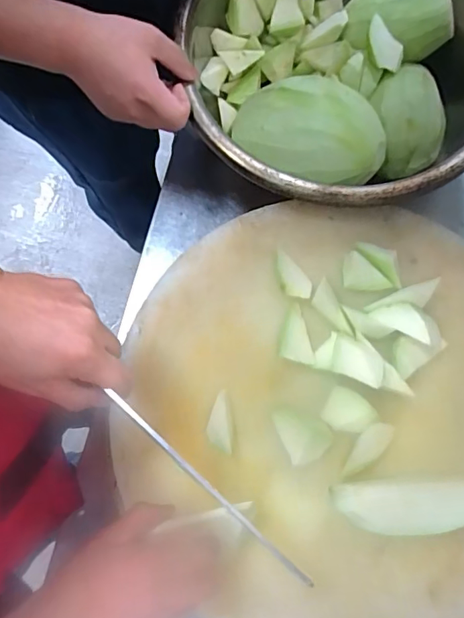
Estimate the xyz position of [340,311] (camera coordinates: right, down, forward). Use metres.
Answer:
(0.103, 0.002, 0.475)

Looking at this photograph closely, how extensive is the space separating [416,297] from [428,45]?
0.30 meters

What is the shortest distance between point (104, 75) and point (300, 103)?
7.37 inches

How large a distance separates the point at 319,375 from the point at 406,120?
11.30 inches

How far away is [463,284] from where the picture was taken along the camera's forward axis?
494 millimetres

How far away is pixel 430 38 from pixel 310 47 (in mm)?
133

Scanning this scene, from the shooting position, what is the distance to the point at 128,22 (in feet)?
1.50

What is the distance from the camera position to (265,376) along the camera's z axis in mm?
467

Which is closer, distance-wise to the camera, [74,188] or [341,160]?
[341,160]

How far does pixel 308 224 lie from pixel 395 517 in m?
0.28

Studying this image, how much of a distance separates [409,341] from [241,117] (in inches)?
11.76

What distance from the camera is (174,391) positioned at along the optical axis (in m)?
0.47

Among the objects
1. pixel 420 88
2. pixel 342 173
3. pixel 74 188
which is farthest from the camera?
pixel 74 188

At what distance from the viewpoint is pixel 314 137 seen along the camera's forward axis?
485 mm

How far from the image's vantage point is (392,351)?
0.47 meters

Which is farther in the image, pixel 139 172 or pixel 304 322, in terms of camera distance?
pixel 139 172

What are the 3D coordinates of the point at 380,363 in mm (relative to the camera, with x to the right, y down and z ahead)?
(133, 48, 444)

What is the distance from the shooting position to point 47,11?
422 millimetres

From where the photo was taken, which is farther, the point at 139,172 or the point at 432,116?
the point at 139,172

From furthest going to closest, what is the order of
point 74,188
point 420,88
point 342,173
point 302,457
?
1. point 74,188
2. point 420,88
3. point 342,173
4. point 302,457

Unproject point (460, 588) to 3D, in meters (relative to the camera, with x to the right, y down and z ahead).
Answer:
(0.195, 0.239, 0.424)

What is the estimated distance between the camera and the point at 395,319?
0.46 meters

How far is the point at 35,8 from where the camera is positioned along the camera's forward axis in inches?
16.54
